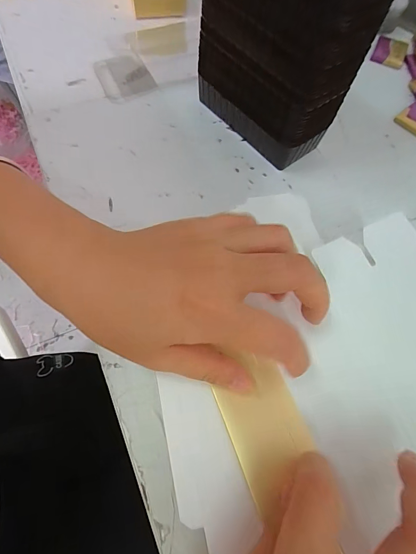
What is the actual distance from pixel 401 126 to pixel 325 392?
26.1cm

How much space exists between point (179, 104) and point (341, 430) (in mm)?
282

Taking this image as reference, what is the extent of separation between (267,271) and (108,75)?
0.279 meters

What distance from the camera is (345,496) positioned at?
6.35 inches

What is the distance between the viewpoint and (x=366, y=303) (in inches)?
7.55

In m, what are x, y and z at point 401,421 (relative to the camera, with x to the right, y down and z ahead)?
(0.100, 0.075, 0.175)

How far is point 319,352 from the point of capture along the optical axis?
19.0 centimetres

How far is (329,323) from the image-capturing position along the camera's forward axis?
0.629 feet

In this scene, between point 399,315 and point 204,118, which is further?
point 204,118

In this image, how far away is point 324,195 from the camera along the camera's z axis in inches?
10.91

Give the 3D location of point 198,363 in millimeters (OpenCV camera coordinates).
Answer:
(-5, 43, 167)

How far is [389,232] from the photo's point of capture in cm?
19.5

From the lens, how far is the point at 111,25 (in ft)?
1.130

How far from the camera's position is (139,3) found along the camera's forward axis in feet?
1.105

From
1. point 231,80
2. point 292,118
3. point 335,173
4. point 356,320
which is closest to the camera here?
point 356,320

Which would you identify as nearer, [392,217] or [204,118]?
[392,217]

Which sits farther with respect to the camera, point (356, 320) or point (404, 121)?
point (404, 121)

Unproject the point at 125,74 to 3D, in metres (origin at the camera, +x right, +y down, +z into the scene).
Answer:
(-0.078, -0.191, 0.315)

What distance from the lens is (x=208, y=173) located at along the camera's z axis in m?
0.280

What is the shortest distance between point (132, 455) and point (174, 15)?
1.340 feet

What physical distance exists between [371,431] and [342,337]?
49 mm

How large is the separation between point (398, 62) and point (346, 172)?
157mm

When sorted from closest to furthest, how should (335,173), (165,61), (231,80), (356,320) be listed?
1. (356,320)
2. (231,80)
3. (335,173)
4. (165,61)
